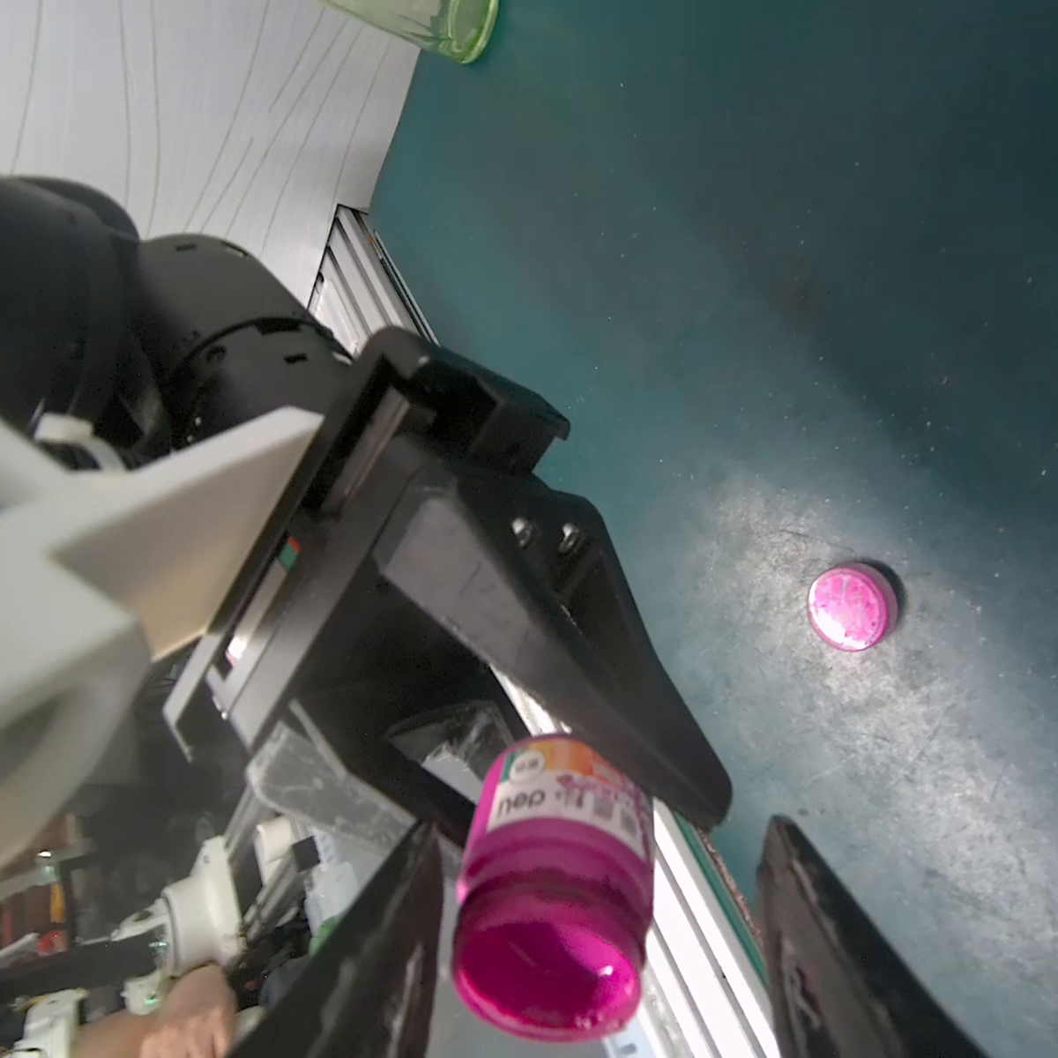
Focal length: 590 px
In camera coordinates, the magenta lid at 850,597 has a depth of 24.9 centimeters.
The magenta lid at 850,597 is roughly 3.6 centimeters across.
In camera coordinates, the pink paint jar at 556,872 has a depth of 9.1 centimeters.
